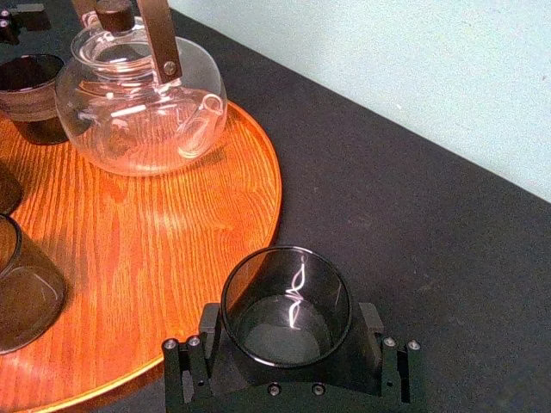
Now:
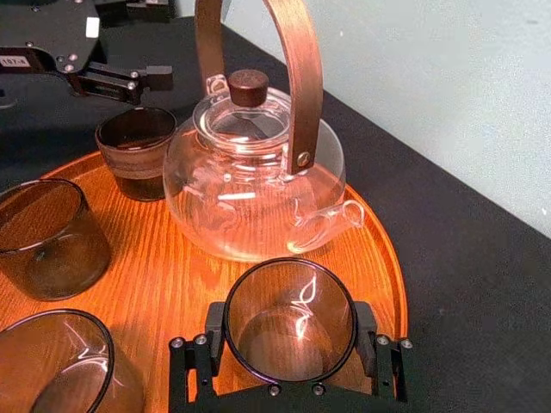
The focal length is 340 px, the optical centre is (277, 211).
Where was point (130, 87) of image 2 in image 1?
[3, 25]
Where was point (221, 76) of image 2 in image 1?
[96, 11]
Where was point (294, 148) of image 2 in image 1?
[157, 57]
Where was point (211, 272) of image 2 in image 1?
[119, 189]
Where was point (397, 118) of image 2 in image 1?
[281, 47]
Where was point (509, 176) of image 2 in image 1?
[369, 81]
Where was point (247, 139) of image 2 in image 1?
[124, 60]
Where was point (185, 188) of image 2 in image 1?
[80, 115]
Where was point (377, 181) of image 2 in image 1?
[265, 102]
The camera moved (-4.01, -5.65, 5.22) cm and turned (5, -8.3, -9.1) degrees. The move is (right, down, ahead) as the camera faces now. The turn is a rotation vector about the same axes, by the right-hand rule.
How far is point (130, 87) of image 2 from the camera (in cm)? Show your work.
Match in image 1: (3, 25)
Lens distortion: small
Without the rotation = (3, 25) rotated by (-5, 8.3, 9.1) degrees = (111, 45)
Disparity in y = 45 - 87 = -42 px
Pixels from centre = 45 - 211 = -166 px
Depth = (focal length * move down - pixels from centre * move ahead) / disparity = (340 * (-5.65) - (-166) * 5.22) / (-42) = (-1921 - (-866.52)) / (-42) = -1054.48 / (-42) = 25.1 cm
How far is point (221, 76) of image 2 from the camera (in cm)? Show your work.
Match in image 1: (96, 11)
Lens distortion: small
Without the rotation = (96, 11) rotated by (-5, 8.3, 9.1) degrees = (189, 39)
Disparity in y = 39 - 76 = -37 px
Pixels from centre = 39 - 211 = -172 px
Depth = (focal length * move down - pixels from centre * move ahead) / disparity = (340 * (-5.65) - (-172) * 5.22) / (-37) = (-1921 - (-897.84)) / (-37) = -1023.16 / (-37) = 27.7 cm
